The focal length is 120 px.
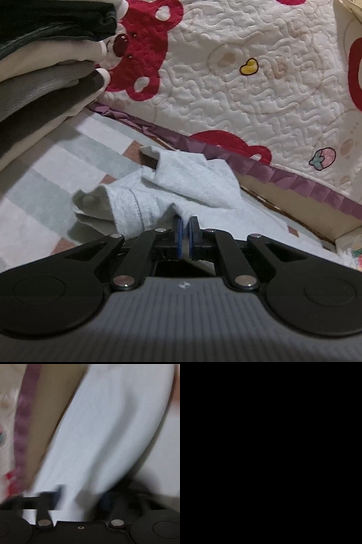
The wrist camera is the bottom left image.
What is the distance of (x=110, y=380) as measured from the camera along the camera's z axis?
0.215 m

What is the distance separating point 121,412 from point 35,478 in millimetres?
386

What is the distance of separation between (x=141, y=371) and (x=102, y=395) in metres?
0.092

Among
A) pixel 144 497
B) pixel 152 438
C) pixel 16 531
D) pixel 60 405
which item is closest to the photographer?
pixel 16 531

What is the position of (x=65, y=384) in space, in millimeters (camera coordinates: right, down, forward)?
(-75, -223, 345)

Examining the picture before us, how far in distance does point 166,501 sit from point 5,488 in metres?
0.491

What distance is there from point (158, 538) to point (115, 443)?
13.6 centimetres

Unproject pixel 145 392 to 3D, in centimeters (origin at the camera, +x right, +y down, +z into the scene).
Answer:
(7.9, -8.6, 14.6)

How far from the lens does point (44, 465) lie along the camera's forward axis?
0.377 meters

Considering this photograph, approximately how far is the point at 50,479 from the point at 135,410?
0.265 metres

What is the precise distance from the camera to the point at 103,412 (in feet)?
0.684

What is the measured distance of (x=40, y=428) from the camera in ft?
1.203

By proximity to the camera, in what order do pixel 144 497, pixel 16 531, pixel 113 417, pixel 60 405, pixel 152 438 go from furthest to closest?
pixel 60 405 → pixel 113 417 → pixel 152 438 → pixel 144 497 → pixel 16 531

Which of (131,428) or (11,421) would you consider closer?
(131,428)

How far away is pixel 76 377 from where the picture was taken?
351 mm

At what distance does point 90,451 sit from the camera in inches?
8.14

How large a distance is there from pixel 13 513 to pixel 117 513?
0.061m

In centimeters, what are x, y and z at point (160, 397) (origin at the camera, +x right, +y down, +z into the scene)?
(9.0, -7.1, 12.6)

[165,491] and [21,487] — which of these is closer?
[165,491]

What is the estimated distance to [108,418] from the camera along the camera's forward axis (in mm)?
193

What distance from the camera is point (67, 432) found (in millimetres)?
306

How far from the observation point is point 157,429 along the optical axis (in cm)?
12.6

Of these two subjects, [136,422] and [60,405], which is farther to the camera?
[60,405]
